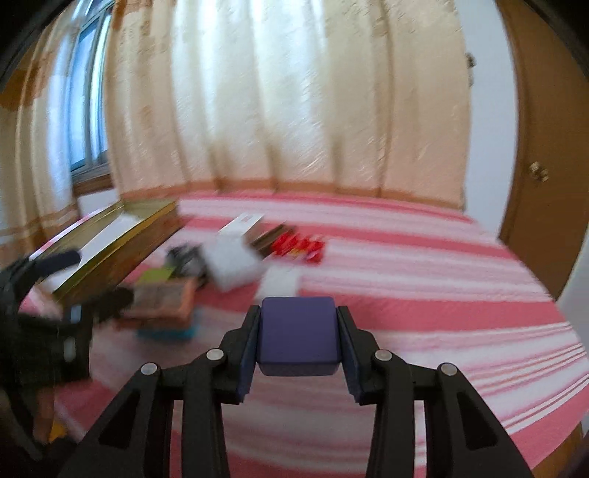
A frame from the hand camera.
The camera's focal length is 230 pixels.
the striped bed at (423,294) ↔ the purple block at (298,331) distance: 19.2 cm
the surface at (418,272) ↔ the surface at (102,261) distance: 40.6 cm
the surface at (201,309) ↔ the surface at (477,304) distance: 31.3 cm
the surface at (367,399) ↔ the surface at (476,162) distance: 66.4 cm
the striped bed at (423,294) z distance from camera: 22.8 cm
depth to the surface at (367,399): 6.3 cm
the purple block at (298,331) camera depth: 10.3 cm
